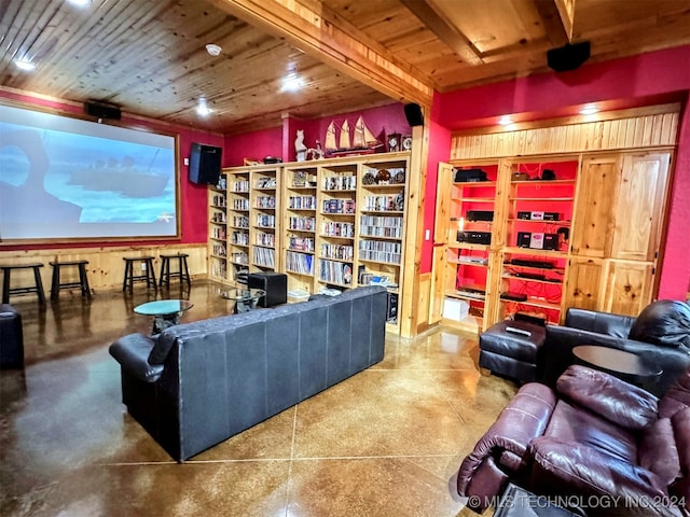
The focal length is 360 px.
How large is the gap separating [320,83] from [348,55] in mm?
1450

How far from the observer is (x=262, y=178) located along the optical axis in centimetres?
615

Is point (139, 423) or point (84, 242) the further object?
point (84, 242)

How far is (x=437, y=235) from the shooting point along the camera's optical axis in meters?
4.53

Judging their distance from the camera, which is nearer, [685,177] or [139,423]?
[139,423]

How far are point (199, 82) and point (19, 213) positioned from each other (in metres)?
3.33

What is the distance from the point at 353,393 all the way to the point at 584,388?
5.33ft

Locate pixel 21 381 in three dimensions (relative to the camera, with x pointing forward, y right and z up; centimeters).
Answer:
(289, -261, -100)

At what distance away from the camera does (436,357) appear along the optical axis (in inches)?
148

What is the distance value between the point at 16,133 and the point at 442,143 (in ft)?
19.0

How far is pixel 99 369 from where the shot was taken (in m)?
3.16

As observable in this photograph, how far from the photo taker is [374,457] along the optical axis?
7.11 feet

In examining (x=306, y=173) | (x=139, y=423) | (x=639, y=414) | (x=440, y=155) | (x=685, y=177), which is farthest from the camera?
(x=306, y=173)

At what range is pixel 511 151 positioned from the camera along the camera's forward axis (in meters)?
4.21

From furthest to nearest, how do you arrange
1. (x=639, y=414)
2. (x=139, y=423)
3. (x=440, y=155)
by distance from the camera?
1. (x=440, y=155)
2. (x=139, y=423)
3. (x=639, y=414)

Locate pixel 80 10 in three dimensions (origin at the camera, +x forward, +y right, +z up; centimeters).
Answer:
(289, -213, 200)

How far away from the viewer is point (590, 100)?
3305mm

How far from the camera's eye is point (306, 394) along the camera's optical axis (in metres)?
2.80

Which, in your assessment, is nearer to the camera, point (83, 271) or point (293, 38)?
point (293, 38)

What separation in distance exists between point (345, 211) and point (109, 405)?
10.8 feet

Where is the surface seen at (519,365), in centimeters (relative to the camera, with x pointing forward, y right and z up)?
(310, 151, -93)

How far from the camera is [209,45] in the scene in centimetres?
337

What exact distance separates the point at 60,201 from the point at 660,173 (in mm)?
7629
